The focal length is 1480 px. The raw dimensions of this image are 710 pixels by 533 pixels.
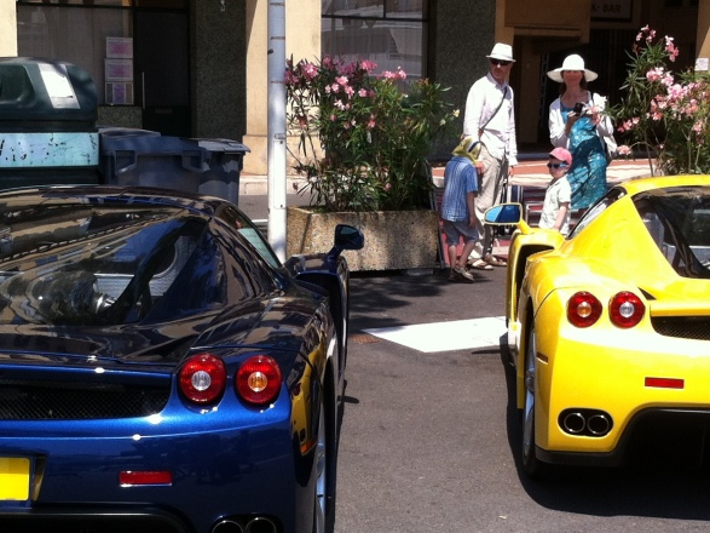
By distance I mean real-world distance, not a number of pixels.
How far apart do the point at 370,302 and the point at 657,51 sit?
16.6ft

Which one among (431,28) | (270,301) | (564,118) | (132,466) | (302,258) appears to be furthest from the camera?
(431,28)

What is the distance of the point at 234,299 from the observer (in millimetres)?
5039

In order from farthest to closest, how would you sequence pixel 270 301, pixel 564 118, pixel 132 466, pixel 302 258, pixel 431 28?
pixel 431 28 > pixel 564 118 > pixel 302 258 > pixel 270 301 > pixel 132 466

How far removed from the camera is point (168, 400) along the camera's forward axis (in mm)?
4071

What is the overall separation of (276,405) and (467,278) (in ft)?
25.7

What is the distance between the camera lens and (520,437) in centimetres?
684

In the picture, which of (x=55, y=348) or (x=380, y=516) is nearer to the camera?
(x=55, y=348)

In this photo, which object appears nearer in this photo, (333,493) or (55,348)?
(55,348)

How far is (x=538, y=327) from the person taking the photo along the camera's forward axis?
19.7 feet

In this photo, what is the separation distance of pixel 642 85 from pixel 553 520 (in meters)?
8.94

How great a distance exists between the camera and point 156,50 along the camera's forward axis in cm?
2342

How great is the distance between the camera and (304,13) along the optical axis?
22398mm

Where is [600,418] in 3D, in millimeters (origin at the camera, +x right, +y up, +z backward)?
(916, -566, -5506)

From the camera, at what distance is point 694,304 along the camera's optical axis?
552cm

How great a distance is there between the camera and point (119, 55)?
23.1m

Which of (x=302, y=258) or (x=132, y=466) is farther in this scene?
(x=302, y=258)

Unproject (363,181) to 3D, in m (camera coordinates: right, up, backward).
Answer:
(0.07, 0.69, -12.17)

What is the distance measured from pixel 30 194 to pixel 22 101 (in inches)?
185

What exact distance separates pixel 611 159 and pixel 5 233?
709 cm

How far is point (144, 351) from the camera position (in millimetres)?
4249

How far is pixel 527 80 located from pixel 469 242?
53.8 ft

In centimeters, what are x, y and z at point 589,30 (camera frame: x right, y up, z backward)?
(449, 448, -2884)
